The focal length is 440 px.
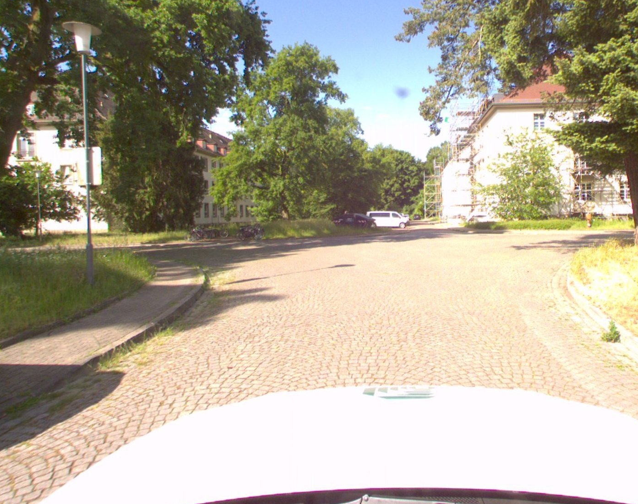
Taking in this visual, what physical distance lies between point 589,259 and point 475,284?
3.51 m

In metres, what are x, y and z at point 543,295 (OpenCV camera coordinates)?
(4.07, 0.80, 7.55)

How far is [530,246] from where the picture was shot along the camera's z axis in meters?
17.3

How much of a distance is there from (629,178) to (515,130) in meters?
33.5

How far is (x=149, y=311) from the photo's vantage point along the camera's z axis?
7889 mm

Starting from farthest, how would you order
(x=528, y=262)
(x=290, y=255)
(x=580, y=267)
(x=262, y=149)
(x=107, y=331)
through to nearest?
(x=262, y=149), (x=290, y=255), (x=528, y=262), (x=580, y=267), (x=107, y=331)

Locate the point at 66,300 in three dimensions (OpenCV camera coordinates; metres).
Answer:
(-4.12, 0.77, 8.37)

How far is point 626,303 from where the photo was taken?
233 inches

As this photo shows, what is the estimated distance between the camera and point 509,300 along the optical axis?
23.6 feet

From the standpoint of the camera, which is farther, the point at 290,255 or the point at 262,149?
the point at 262,149

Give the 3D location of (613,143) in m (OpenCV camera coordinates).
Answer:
(6.64, -2.38, 8.90)

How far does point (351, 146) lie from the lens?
75986 mm

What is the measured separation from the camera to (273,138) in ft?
162

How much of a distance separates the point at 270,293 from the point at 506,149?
3860 centimetres

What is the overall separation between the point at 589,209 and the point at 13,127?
133ft

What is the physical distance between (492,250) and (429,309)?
409 inches

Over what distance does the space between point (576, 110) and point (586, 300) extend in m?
12.1

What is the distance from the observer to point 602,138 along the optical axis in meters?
9.03

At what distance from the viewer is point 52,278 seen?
30.6 ft

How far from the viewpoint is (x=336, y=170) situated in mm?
65892

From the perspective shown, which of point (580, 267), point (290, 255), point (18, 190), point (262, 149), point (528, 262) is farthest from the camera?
point (262, 149)

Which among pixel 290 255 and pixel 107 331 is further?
pixel 290 255

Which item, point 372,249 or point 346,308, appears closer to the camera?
point 346,308
